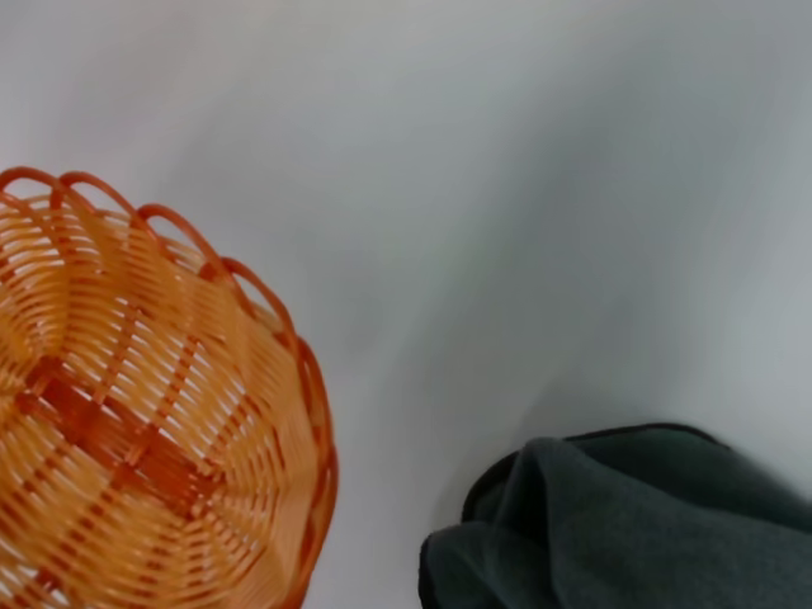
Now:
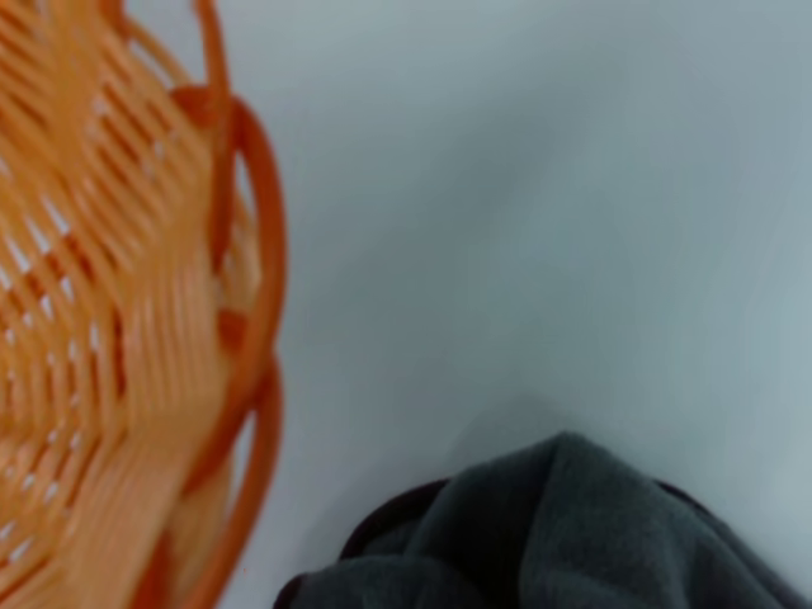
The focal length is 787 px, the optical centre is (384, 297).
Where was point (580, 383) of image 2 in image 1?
[610, 368]
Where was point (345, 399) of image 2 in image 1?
[441, 412]
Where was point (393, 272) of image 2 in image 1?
[456, 315]
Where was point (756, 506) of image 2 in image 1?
[767, 434]
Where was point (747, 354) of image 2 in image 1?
[738, 320]
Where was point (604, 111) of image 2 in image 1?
[587, 162]
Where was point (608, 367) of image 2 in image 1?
[629, 352]
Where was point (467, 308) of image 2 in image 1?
[515, 330]
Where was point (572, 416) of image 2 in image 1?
[609, 393]
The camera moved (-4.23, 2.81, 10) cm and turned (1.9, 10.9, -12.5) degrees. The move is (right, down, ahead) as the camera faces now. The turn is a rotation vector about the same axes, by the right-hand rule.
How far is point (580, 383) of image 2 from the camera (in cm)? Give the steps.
Match in image 1: (610, 368)
Lens distortion: small
With the camera's turn undone = (610, 368) rotated by (-1.9, -10.9, 12.5) degrees = (434, 421)
Shift in x = 434 − 580 = -146 px
Pixels from centre = 434 − 384 = 50 px
Depth = (focal length × move right − pixels from centre × move ahead) ÷ shift = (787 × (-4.23) − 50 × 10) ÷ (-146) = (-3329.01 − 500) ÷ (-146) = -3829.01 ÷ (-146) = 26.2 cm
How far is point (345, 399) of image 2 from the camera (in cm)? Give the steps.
Match in image 1: (441, 412)
Lens distortion: small
With the camera's turn undone = (441, 412) rotated by (-1.9, -10.9, 12.5) degrees = (262, 433)
Shift in x = 262 − 345 = -83 px
Pixels from centre = 262 − 384 = -122 px
Depth = (focal length × move right − pixels from centre × move ahead) ÷ shift = (787 × (-4.23) − (-122) × 10) ÷ (-83) = (-3329.01 − (-1220)) ÷ (-83) = -2109.01 ÷ (-83) = 25.4 cm
